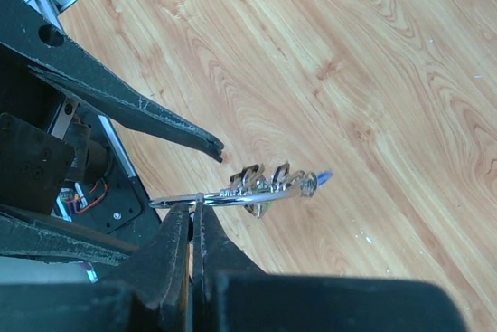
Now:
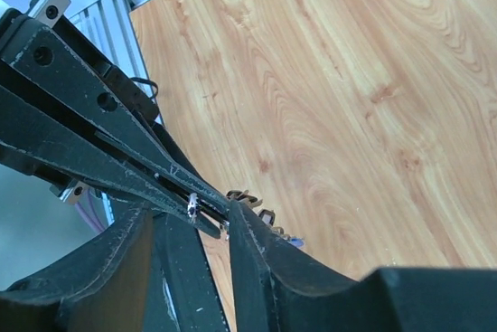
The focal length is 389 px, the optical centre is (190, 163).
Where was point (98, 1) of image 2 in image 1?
hidden
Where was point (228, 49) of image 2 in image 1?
[168, 42]
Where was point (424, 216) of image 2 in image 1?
[382, 183]
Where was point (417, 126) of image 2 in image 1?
[363, 97]
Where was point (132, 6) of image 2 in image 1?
[59, 8]
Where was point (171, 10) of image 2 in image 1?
[102, 8]
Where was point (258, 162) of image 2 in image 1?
hidden
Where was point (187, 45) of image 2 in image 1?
[125, 44]
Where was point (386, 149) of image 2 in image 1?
[338, 123]
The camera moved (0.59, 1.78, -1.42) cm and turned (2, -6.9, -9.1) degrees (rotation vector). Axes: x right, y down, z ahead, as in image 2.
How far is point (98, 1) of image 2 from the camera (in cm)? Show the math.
In image 1: hidden, so can't triangulate
Depth by eye ≈ 69.5 cm
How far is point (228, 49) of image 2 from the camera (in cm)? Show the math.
In image 1: (168, 42)
Lens distortion: small
Without the rotation = (168, 42) rotated by (-2, 6.9, 9.1) degrees = (233, 58)
Shift in y = 58 - 49 = 9 px, too small to triangulate
Depth by eye ≈ 57.2 cm
